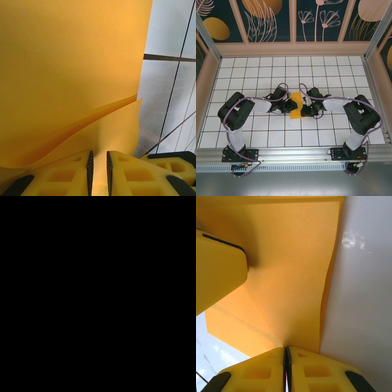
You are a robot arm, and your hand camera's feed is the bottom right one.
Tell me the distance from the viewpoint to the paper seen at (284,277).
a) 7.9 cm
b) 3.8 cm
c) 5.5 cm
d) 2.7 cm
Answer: a) 7.9 cm
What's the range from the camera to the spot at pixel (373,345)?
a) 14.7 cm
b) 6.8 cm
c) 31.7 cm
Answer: b) 6.8 cm
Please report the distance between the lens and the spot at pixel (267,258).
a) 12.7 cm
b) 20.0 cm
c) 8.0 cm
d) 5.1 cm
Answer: c) 8.0 cm
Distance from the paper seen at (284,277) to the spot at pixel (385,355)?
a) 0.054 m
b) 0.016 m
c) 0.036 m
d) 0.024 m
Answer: a) 0.054 m
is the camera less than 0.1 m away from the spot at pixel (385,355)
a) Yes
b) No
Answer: a) Yes
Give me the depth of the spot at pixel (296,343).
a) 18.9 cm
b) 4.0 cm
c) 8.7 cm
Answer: c) 8.7 cm
